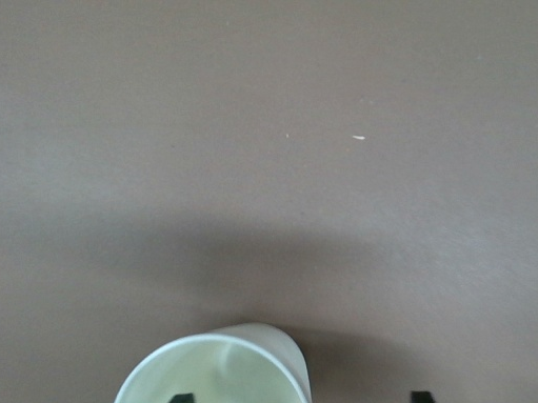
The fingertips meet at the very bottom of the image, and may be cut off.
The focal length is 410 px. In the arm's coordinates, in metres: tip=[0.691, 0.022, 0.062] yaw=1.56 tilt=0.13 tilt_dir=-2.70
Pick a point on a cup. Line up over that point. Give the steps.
Cup: pixel (244, 373)
Going straight down, the gripper lands at: (303, 402)
Gap right in the image ≈ -0.040 m
Gap up in the image ≈ -0.005 m (as if seen from straight overhead; perspective puts the point's pixel above the landing spot)
Image right, in the arm's axes = (cos(yaw), sin(yaw)) = (cos(1.56), sin(1.56)) = (0.011, 1.000)
Image up, in the arm's axes = (-sin(yaw), cos(yaw)) = (-1.000, 0.011)
Move = gap right × image right + gap up × image up = -0.040 × (0.011, 1.000) + (-0.005) × (-1.000, 0.011) = (0.005, -0.040) m
New position = tip + move = (0.691, 0.022) + (0.005, -0.040) = (0.696, -0.018) m
Length of the move = √(0.005² + (-0.040)²) = 0.040 m
Lined up before the move (within 0.02 m)? 0.040 ≥ 0.02, so no
